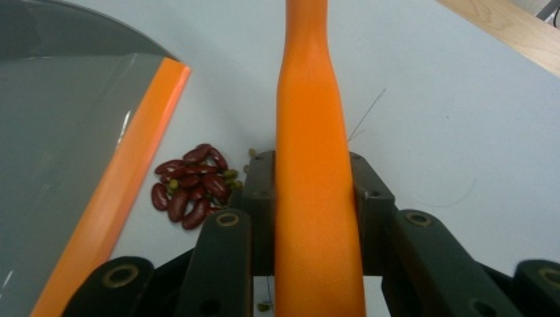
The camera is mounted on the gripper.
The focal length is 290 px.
Give me the range from the camera to point (54, 130). The camera is separated from point (54, 130) by 15.8 cm.
Is point (406, 221) more remote from the camera than point (423, 147)? no
Who's closer to the camera, point (27, 56) or point (398, 278)? Of point (27, 56) and point (398, 278), the shallower in depth is point (398, 278).
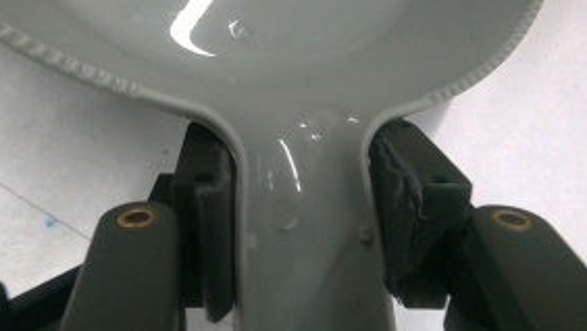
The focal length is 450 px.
Give me the range from the camera to point (146, 115). The camera is separated from point (146, 115) by 11.8 cm.
Is point (369, 321) more remote from the camera than point (267, 1)? no
Who's closer to the camera, point (300, 265) or point (103, 173)? Of point (300, 265) and point (103, 173), the shallower in depth is point (300, 265).
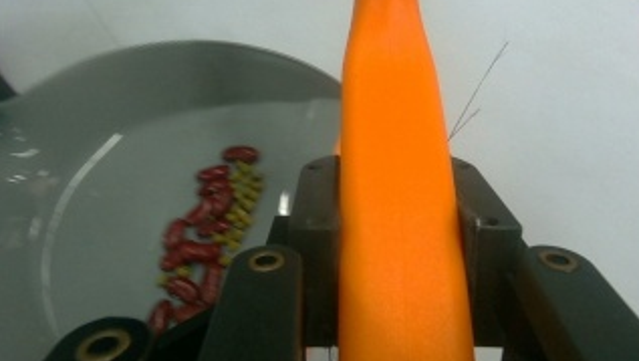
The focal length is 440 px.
Give me the range from the camera to point (138, 297). The camera is separated from point (138, 297) by 18.8 cm.
Is point (603, 97) more remote from the camera than point (595, 210)? yes
Who's closer to the camera, point (265, 230) or point (367, 87)? Of point (265, 230) and point (367, 87), the shallower in depth is point (367, 87).
